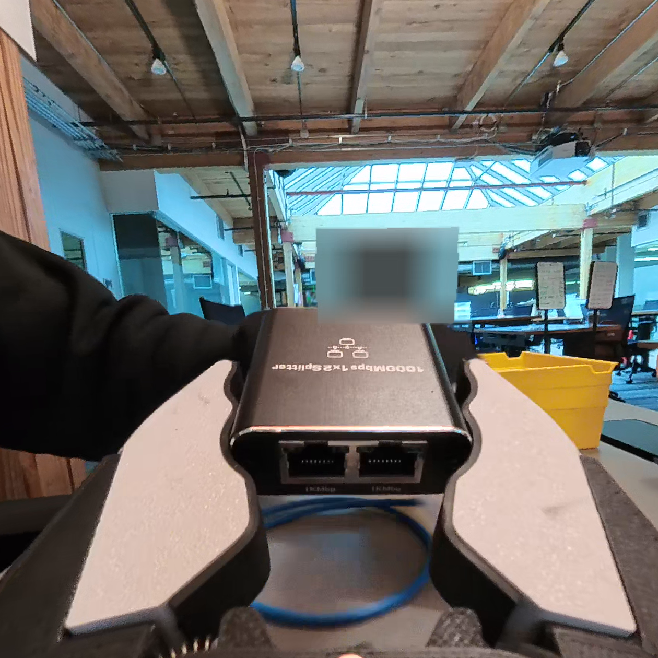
closer to camera (the black sleeve located at (12, 333) vs the yellow bin located at (560, 392)):
black sleeve
camera depth of the black switch located at (345, 387) (cm):
10.4
pixel (422, 55) depth value (cm):
457.6
nearer to lens (pixel (186, 52) / pixel (514, 542)):
pixel (514, 542)
foreground pick, pixel (466, 66) vs pixel (168, 525):
pixel (168, 525)
dist the black sleeve located at (12, 333) to the yellow bin located at (560, 392) (cm):
52.0
depth order pixel (539, 513) vs pixel (404, 78) - farther:
pixel (404, 78)
Euclidean distance pixel (168, 525) to the black switch located at (345, 387) (cm):
5.0
